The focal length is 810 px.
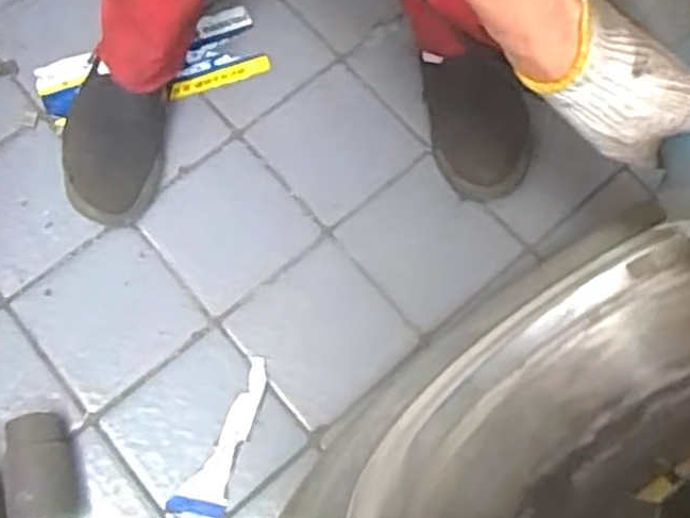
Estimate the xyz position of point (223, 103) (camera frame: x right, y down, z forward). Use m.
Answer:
(-0.138, -0.177, 0.906)

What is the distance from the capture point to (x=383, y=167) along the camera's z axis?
0.893 m

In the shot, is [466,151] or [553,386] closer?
[553,386]

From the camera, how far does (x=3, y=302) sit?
0.817m

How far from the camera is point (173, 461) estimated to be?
78.2cm

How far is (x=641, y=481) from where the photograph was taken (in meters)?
0.713

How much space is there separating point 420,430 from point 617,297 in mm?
208

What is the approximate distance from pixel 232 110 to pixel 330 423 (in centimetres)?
36.4

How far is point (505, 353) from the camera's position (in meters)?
0.694

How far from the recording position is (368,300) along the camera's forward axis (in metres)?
0.847

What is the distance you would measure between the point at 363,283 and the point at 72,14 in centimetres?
47.2

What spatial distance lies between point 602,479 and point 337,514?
26.5 centimetres

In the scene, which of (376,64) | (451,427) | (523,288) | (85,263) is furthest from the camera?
(376,64)

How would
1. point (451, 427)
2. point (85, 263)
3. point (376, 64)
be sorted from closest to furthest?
1. point (451, 427)
2. point (85, 263)
3. point (376, 64)

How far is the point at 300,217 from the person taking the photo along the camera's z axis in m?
0.872

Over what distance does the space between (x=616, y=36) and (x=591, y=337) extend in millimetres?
304

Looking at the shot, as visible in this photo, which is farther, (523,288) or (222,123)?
(222,123)

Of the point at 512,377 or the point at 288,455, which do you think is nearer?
the point at 512,377

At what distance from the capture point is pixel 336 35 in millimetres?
939

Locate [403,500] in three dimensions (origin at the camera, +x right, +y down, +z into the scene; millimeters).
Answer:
(40, 167, 573)

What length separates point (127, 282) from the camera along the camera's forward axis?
0.834 m

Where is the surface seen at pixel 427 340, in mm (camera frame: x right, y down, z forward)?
(85, 84, 840)

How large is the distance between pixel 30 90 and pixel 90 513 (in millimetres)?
466
